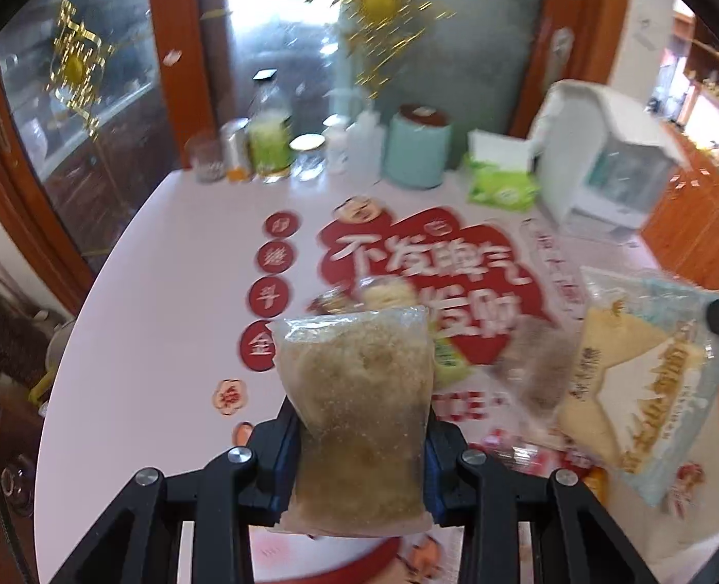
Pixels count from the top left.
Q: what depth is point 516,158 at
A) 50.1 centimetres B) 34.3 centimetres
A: A
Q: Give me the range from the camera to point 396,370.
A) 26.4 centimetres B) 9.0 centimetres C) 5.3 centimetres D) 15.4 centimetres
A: B
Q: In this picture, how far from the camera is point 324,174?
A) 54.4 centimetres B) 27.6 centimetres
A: A
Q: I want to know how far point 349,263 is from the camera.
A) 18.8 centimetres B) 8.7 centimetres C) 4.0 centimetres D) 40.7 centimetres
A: D
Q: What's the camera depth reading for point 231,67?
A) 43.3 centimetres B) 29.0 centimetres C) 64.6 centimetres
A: A
